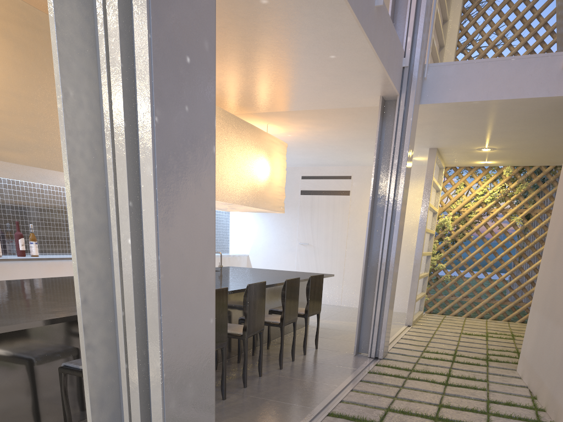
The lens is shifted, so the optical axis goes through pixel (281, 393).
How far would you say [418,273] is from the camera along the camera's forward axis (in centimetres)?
336

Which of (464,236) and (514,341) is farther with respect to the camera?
(464,236)

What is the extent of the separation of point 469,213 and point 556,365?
273 centimetres

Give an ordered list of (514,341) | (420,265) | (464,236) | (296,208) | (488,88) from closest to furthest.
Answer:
(488,88) → (514,341) → (420,265) → (464,236) → (296,208)

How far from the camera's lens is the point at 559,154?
3.10 meters

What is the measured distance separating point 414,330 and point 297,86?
71.7 inches

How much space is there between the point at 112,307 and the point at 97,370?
0.36ft

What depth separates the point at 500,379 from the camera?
2.16 m

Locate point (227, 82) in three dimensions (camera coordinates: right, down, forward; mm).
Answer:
(-239, -1372, 1996)

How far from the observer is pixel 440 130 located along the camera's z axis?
2629mm

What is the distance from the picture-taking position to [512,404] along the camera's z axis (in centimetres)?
182

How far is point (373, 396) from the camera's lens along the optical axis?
1820 mm

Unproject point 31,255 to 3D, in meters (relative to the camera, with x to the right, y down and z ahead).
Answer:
(-1.41, -0.77, 2.55)

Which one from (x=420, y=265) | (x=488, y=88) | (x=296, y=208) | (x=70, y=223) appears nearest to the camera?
(x=70, y=223)

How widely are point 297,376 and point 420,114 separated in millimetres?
1529

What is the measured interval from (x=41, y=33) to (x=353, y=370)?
5.42ft

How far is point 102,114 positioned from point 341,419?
3.71 feet

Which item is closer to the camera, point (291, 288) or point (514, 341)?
point (291, 288)

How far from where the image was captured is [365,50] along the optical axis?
1.60 metres

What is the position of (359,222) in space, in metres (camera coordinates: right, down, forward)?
(0.71, -1.55, 4.10)

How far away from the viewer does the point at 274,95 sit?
2151 millimetres

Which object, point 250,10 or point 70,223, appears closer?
point 70,223

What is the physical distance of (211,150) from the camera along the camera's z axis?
68 centimetres
